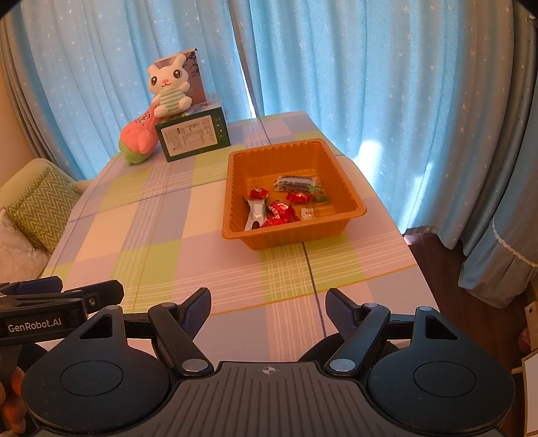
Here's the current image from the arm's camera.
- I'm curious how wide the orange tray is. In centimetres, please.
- 21.5 centimeters.
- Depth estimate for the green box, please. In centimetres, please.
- 66.4 centimeters.
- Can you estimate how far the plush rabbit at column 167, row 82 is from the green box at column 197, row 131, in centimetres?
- 17.5 centimeters.
